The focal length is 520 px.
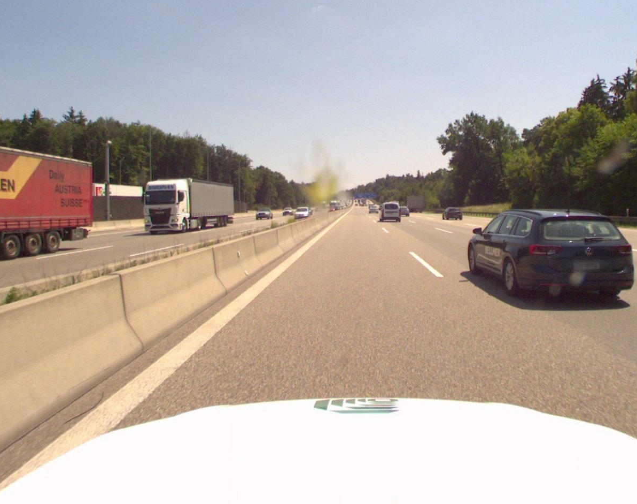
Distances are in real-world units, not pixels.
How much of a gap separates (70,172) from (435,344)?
856 inches

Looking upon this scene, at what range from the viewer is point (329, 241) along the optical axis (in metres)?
21.7

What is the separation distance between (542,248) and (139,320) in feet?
17.6

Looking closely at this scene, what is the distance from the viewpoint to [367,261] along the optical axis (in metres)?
13.9

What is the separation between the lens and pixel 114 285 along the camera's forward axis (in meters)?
5.50

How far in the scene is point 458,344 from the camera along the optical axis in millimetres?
5637

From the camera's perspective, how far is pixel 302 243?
2027 cm

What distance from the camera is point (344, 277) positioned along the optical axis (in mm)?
10877

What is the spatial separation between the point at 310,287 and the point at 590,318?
187 inches

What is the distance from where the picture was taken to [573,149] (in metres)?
57.0

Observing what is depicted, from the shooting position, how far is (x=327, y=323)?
21.9 ft

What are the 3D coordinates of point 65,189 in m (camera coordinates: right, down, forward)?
(-10.82, -2.72, 22.92)

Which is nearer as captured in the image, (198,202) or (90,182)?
(90,182)

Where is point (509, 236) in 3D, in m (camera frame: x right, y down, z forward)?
(3.35, -0.27, 8.86)

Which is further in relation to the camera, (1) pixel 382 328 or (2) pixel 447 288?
(2) pixel 447 288

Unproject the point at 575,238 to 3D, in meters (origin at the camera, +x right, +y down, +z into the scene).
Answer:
(3.34, -0.17, 6.52)

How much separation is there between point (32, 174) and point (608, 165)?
46434mm

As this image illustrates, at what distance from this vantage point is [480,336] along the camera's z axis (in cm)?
593

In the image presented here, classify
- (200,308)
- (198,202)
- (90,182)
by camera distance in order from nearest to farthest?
(200,308), (90,182), (198,202)

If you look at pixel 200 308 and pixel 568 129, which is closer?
pixel 200 308

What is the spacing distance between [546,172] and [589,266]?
6084cm

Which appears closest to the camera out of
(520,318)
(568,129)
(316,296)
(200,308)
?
(520,318)

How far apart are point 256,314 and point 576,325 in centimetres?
418
